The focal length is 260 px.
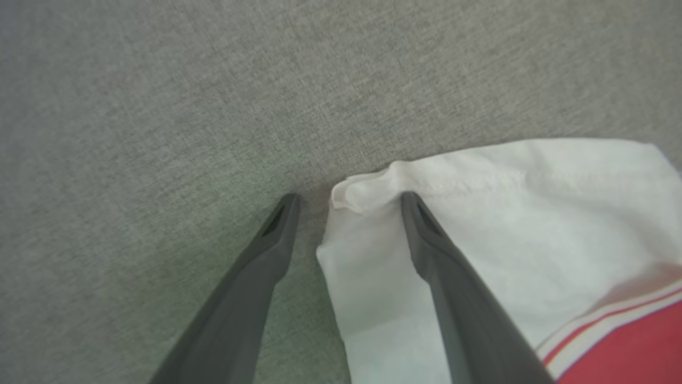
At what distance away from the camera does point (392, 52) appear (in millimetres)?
103

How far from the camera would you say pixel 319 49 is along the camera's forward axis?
0.101m

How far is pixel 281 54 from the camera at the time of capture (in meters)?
0.100

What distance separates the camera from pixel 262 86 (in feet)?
0.335

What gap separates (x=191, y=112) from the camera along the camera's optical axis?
0.332 ft

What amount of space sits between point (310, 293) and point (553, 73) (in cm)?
14.2

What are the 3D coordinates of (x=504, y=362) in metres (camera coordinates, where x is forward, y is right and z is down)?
(0.050, 0.033, 0.036)

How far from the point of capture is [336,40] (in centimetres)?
10.1

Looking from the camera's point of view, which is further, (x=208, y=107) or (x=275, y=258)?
(x=208, y=107)

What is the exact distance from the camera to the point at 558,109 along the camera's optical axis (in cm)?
11.0

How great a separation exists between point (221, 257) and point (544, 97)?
156mm

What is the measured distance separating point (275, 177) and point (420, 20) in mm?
86

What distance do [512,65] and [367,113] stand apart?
64 millimetres

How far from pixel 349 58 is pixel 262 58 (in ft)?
0.110

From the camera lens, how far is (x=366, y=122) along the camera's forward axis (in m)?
0.107

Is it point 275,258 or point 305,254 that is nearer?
point 275,258

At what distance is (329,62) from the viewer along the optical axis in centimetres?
10.2

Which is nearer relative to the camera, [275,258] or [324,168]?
[275,258]

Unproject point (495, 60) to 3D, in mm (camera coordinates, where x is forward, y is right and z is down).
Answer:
(105, 64, -51)

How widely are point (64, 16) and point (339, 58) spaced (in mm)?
104

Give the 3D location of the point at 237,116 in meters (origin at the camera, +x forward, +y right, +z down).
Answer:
(0.103, -0.041, -0.027)
